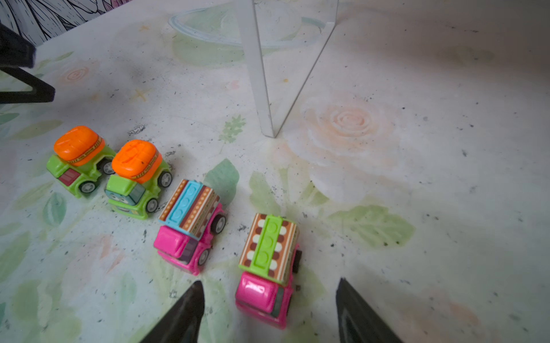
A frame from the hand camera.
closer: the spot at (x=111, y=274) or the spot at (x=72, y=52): The spot at (x=111, y=274)
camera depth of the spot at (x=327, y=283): 11.7 centimeters
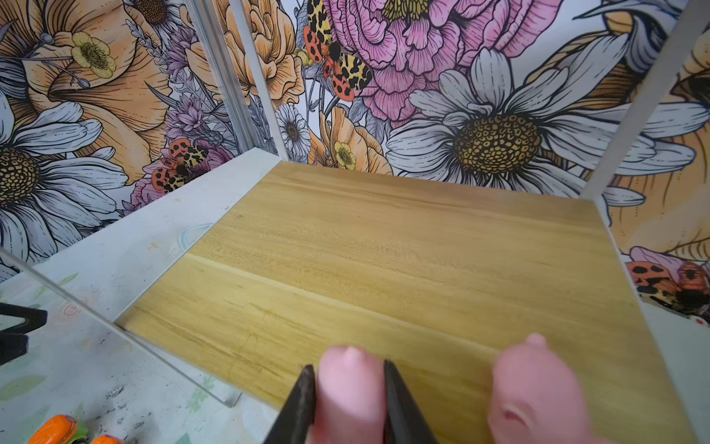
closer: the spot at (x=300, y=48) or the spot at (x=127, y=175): The spot at (x=300, y=48)
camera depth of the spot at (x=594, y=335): 12.6 centimeters
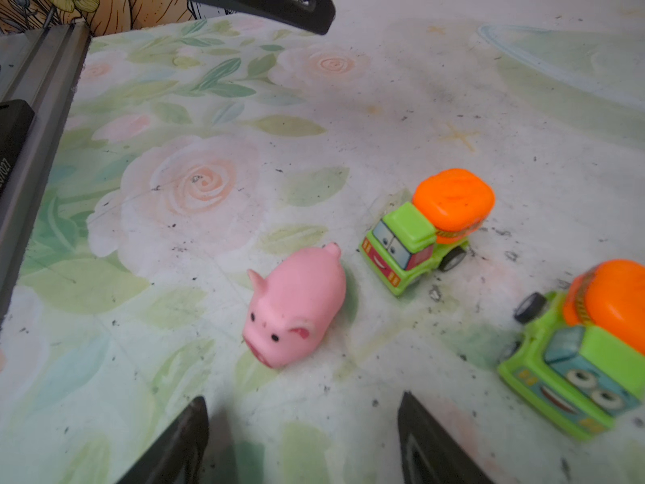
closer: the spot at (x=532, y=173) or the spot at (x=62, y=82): The spot at (x=532, y=173)
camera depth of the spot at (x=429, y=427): 7.5 centimeters
